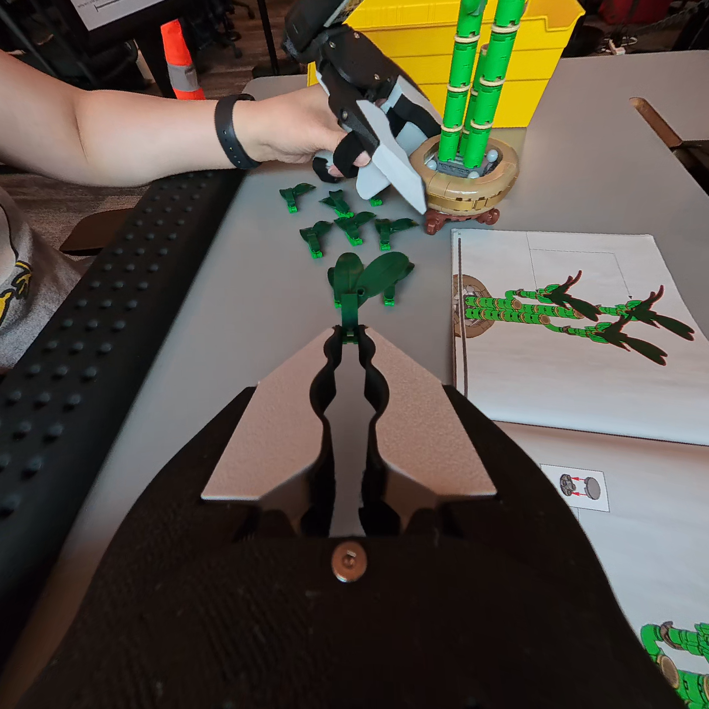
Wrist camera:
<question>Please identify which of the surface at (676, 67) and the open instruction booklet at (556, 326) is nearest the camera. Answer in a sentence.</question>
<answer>Of the surface at (676, 67) and the open instruction booklet at (556, 326), the lower depth value goes to the open instruction booklet at (556, 326).</answer>
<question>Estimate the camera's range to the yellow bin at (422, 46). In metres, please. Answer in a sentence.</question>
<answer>The estimated depth of the yellow bin at (422, 46) from the camera is 0.327 metres.</answer>
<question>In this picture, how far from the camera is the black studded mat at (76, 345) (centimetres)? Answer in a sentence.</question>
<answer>Measured from the camera, the black studded mat at (76, 345) is 23.2 centimetres away.</answer>
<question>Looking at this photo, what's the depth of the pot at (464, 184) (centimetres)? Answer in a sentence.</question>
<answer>The distance between the lens and the pot at (464, 184) is 25.2 centimetres.</answer>
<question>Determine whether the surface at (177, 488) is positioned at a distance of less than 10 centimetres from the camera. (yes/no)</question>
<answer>Yes</answer>
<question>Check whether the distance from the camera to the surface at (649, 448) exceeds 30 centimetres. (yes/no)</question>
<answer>No</answer>
